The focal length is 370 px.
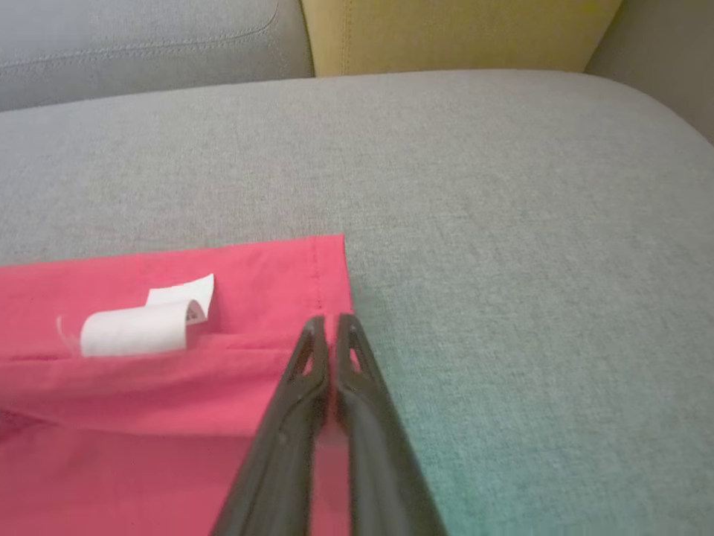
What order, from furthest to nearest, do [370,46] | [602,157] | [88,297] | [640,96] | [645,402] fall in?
[370,46] → [640,96] → [602,157] → [645,402] → [88,297]

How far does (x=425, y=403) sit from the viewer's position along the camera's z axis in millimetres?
144

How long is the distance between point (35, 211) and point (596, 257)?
0.967 ft

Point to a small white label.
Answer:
[143,327]

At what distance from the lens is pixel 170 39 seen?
38.4 cm

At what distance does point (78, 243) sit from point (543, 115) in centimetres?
30.2

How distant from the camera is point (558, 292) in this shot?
0.180 meters

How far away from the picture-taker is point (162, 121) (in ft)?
0.802

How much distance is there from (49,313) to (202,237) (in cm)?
7.4

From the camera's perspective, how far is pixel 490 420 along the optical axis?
143mm

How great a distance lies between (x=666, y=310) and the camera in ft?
0.595

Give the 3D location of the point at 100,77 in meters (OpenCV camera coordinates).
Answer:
(-0.272, -0.204, 0.379)

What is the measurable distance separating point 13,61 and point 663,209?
58.2 centimetres

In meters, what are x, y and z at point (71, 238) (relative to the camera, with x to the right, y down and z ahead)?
(-0.144, -0.015, 0.173)

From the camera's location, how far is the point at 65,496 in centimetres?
10.7

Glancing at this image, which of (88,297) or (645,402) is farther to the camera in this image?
(645,402)

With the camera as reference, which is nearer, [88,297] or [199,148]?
[88,297]

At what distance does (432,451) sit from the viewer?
134 mm
